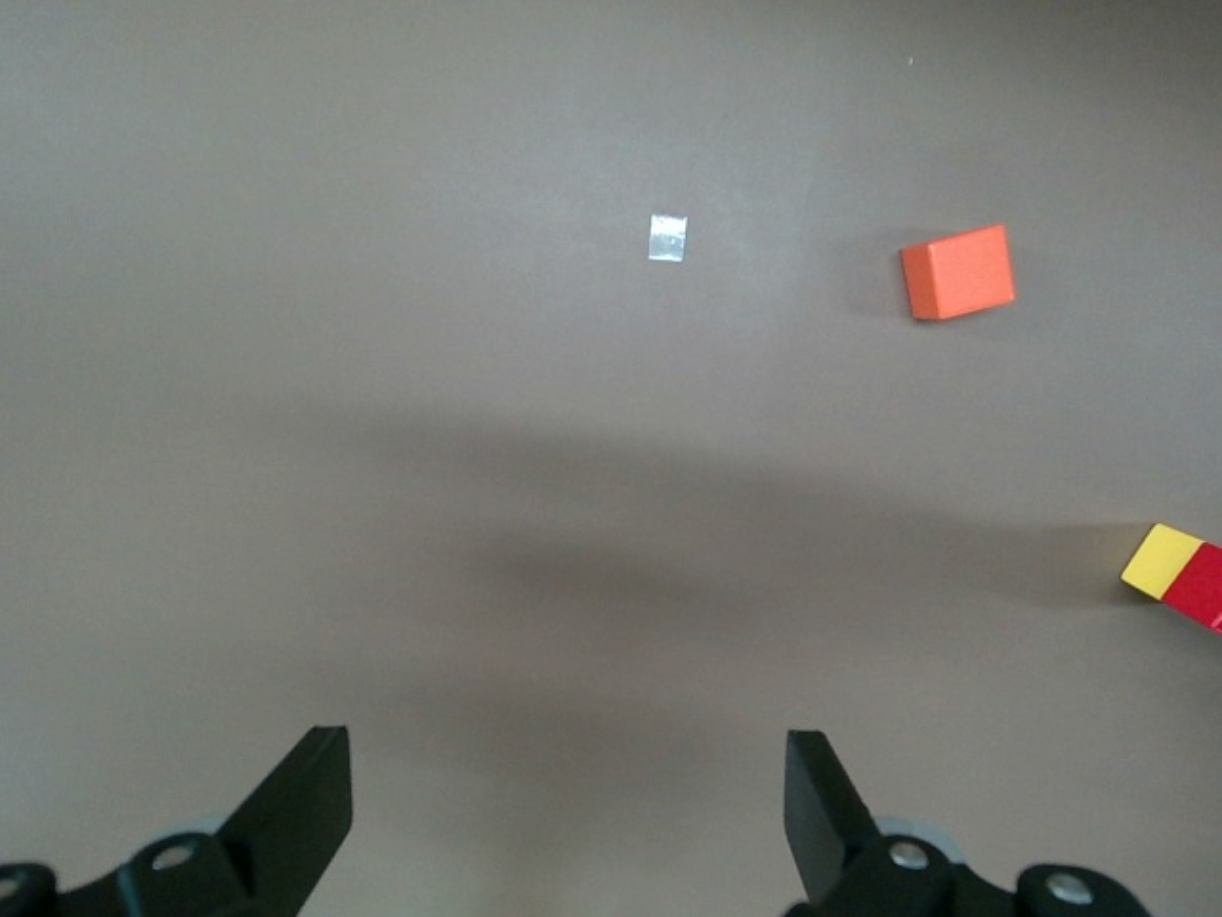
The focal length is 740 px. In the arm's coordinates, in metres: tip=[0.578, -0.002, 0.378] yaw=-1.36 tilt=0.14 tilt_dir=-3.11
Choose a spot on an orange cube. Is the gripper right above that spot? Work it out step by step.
Orange cube: pixel (957, 276)
Spot straight below the gripper: (615, 431)
Error right in the image ≈ 0.222 m
Error up in the image ≈ 0.105 m
Image right, in the arm's axes = (cos(yaw), sin(yaw)) = (cos(-1.36), sin(-1.36)) = (0.209, -0.978)
Image up, in the arm's axes = (-sin(yaw), cos(yaw)) = (0.978, 0.209)
Move = error right × image right + error up × image up = 0.222 × (0.209, -0.978) + 0.105 × (0.978, 0.209) = (0.149, -0.195) m
Target = tip + move = (0.578, -0.002) + (0.149, -0.195) = (0.727, -0.197) m
Distance to move = √(0.149² + (-0.195)²) = 0.245 m
Lined up (within 0.02 m)? 0.245 ≥ 0.02, so no
